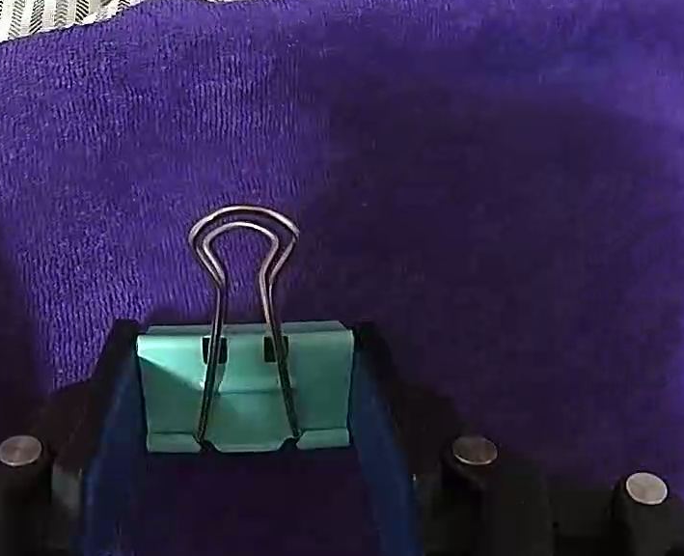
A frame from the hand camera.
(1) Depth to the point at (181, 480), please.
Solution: Roughly 12 cm
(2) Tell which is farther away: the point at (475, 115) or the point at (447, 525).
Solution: The point at (475, 115)
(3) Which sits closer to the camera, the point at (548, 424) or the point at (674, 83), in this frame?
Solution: The point at (548, 424)
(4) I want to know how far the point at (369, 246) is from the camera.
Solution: Roughly 14 cm
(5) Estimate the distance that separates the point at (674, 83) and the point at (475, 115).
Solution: Roughly 9 cm
